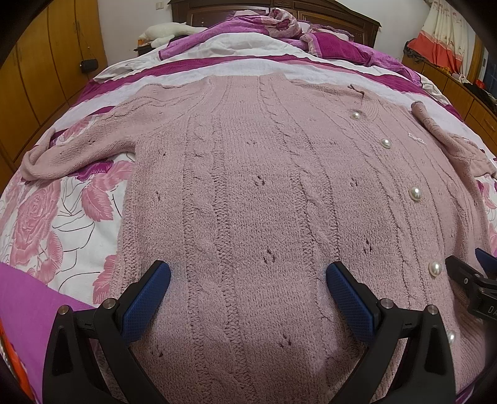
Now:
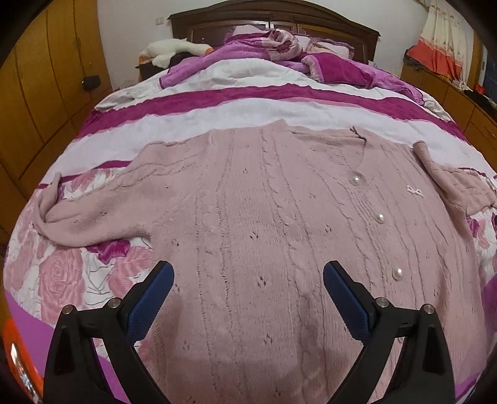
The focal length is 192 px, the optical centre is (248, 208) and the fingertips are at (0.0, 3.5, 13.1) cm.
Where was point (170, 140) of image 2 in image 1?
[167, 84]
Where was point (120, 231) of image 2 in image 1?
[105, 147]
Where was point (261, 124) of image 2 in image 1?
[258, 74]
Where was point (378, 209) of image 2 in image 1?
[382, 137]
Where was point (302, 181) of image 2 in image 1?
[301, 110]
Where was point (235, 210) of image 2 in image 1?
[230, 124]
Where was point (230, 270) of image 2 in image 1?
[222, 169]
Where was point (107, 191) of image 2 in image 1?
[99, 121]
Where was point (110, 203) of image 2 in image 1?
[99, 131]
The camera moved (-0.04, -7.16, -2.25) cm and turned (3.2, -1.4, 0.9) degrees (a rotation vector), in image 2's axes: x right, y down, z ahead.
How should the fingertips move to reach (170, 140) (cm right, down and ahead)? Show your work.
In image 1: (167, 84)
Lens distortion: too large to triangulate
Depth ≈ 29.3 cm
Right of the camera ≈ -13.4 cm
Down from the camera ≈ -11.7 cm
From the fingertips = (right, down, depth) − fingertips = (-13.4, -11.7, 29.3) − (0.0, 3.5, 13.1) = (-13.4, -15.2, 16.2) cm
Is that point where the fingertips would close? no
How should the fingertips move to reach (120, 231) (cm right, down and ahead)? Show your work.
In image 1: (105, 147)
Lens distortion: too large to triangulate
Depth ≈ 16.8 cm
Right of the camera ≈ -13.5 cm
Down from the camera ≈ 2.4 cm
From the fingertips = (right, down, depth) − fingertips = (-13.5, 2.4, 16.8) − (0.0, 3.5, 13.1) = (-13.5, -1.1, 3.7) cm
Is that point where the fingertips would close? no
